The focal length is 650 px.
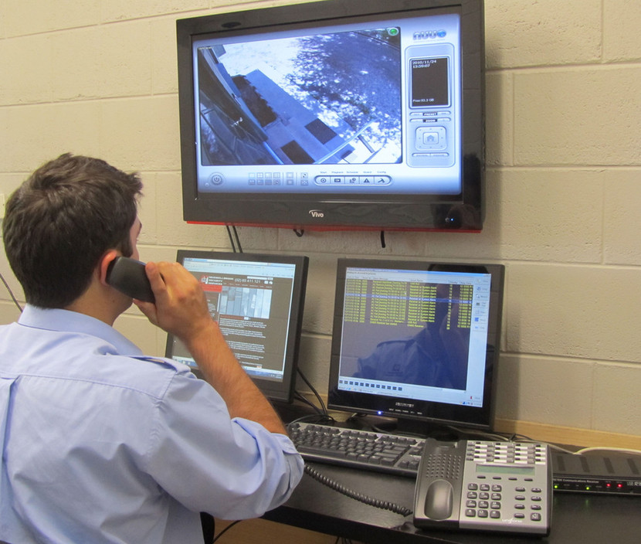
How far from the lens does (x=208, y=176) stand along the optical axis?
1.93m

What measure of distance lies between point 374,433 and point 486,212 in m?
0.64

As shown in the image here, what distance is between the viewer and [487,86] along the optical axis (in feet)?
5.41

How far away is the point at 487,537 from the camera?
1.09 meters

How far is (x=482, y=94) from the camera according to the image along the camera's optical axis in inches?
61.6

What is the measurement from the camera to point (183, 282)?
1.31 metres

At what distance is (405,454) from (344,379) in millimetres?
331

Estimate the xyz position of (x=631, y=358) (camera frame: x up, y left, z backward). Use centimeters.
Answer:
(-21, -75, -156)

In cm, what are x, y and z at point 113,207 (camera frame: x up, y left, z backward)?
(11, 35, -110)

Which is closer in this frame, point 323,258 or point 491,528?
point 491,528

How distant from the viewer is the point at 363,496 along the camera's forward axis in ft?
4.00

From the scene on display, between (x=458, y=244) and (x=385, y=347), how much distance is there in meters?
0.35

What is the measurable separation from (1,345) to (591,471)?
1.11 m

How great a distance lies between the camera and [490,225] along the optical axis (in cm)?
168

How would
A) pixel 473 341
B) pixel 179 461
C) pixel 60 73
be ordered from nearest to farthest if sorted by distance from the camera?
pixel 179 461 → pixel 473 341 → pixel 60 73

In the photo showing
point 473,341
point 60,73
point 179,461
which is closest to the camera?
point 179,461

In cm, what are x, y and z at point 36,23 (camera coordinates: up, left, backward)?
(88, 100, -228)

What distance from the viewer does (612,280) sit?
157cm

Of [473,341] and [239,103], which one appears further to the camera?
[239,103]

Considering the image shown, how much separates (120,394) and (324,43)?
1167mm

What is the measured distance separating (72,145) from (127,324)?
649mm

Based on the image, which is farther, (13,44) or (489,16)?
(13,44)

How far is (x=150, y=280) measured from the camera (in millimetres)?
1234
